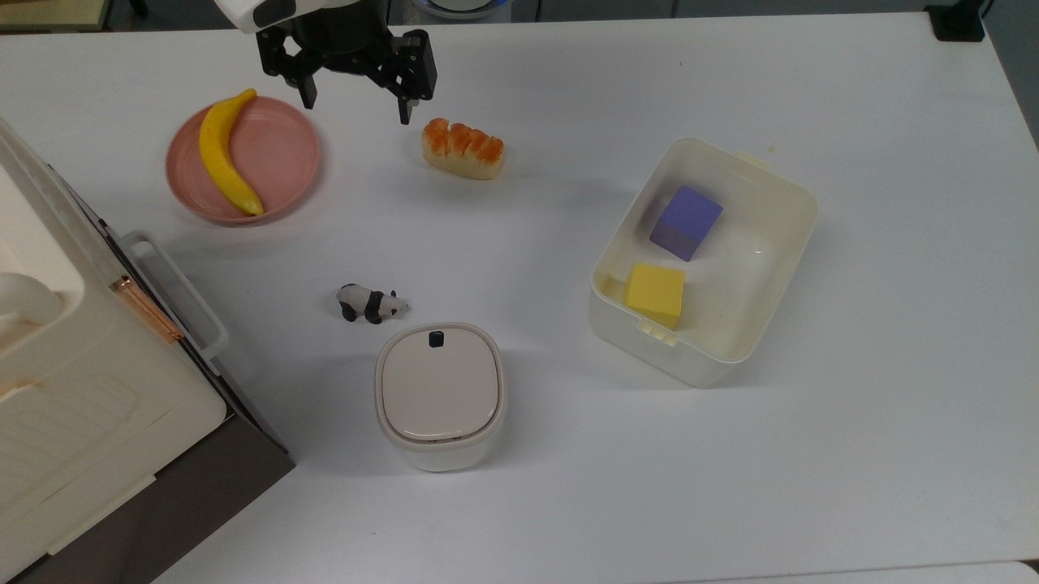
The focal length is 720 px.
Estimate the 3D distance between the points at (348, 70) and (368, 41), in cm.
6.0
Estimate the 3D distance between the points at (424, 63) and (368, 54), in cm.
4.8
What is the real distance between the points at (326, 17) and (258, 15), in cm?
5.6
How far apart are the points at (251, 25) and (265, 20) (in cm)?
1.1
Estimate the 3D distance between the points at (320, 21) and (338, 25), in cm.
1.4
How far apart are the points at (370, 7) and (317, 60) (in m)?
0.084
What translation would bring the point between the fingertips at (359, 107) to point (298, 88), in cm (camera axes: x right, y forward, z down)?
-5.2, -2.2, -1.2
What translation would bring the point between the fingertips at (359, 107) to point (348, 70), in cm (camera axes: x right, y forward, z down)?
0.5, -6.4, -1.6
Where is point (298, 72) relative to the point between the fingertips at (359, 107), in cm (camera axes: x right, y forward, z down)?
-4.2, -5.3, -1.7
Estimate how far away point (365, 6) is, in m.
0.550
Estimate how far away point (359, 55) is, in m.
0.609
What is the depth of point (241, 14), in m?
0.493
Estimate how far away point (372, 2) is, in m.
0.554
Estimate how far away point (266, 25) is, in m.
0.601
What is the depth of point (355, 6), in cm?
54.2
